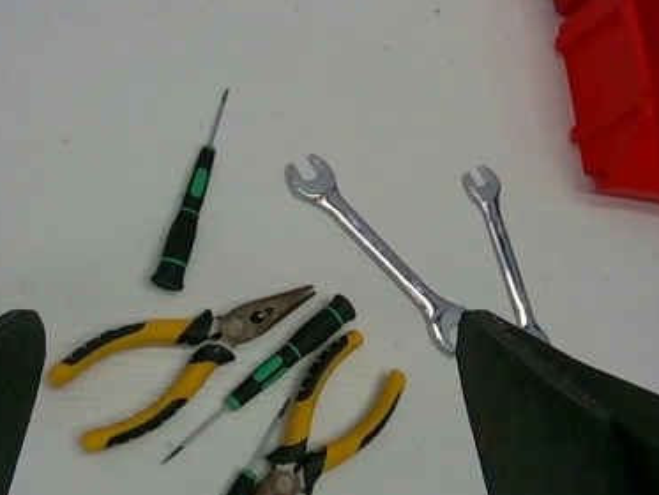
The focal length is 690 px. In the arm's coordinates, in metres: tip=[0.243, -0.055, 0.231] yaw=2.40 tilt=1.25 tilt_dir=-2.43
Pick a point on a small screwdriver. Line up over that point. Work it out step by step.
Small screwdriver: at (182, 218)
Where the gripper would land: (109, 423)
Offset right in the image ≈ 0.034 m
Offset up in the image ≈ 0.121 m
Image right, in the arm's axes = (cos(yaw), sin(yaw)) = (cos(2.40), sin(2.40)) = (-0.737, 0.675)
Image up, in the arm's axes = (-sin(yaw), cos(yaw)) = (-0.675, -0.737)
Move = offset right * image right + offset up * image up = 0.034 * (-0.737, 0.675) + 0.121 * (-0.675, -0.737) = (-0.107, -0.066) m
Goal = tip + move = (0.243, -0.055) + (-0.107, -0.066) = (0.136, -0.121) m
Distance to move = sqrt((-0.107)^2 + (-0.066)^2) = 0.126 m
Lined up already (within 0.02 m)? 0.126 >= 0.02, so no
